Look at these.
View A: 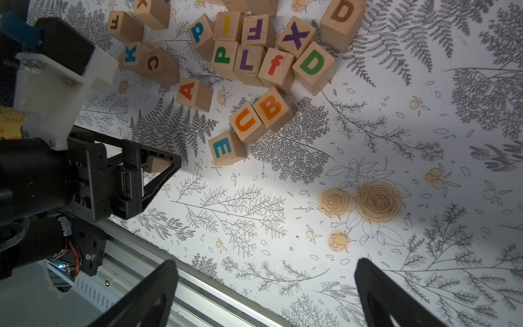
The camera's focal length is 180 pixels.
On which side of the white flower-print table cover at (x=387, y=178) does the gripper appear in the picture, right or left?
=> left
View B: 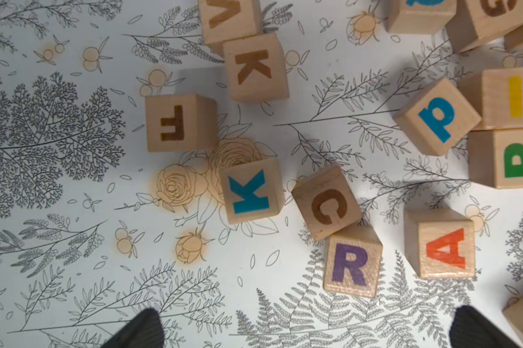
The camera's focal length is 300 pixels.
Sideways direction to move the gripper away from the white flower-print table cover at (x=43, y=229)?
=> right
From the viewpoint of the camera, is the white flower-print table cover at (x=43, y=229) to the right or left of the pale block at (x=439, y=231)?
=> left
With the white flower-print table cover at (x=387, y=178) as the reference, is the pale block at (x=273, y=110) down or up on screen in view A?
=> up
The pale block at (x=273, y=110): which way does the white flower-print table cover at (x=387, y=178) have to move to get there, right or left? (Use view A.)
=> left
